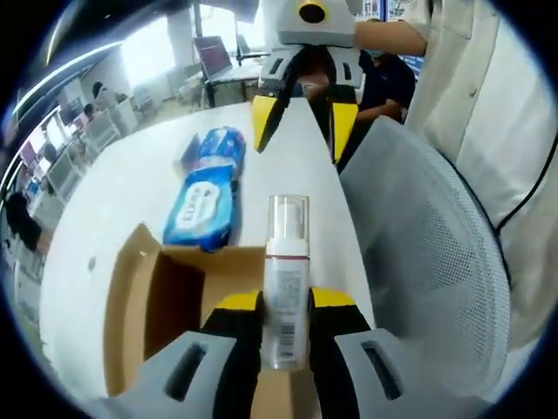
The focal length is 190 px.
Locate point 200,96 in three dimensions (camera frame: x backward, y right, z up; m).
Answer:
(-1.937, -1.130, 1.481)

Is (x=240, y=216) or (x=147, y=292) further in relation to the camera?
(x=240, y=216)

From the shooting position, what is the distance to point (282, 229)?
11.7cm

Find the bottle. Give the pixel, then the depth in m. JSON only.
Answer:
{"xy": [286, 279], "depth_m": 0.102}

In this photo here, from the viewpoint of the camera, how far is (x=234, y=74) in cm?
68.4

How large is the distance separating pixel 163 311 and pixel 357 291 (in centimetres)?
25.8

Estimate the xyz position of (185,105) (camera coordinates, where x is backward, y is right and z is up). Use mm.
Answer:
(-1997, -1402, 1430)

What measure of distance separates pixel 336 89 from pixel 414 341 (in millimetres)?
305

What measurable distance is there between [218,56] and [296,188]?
896mm

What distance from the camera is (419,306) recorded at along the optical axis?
173 millimetres

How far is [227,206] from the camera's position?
0.954 feet

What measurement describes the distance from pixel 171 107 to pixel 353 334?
4.66 meters

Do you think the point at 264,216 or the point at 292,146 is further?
the point at 292,146

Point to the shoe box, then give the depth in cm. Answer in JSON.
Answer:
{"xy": [166, 305], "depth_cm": 16.9}

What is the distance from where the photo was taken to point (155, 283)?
163 mm

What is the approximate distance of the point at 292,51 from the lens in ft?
0.43

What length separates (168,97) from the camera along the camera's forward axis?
3421mm

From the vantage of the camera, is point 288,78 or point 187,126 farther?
point 187,126

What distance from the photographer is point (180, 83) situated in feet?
10.73
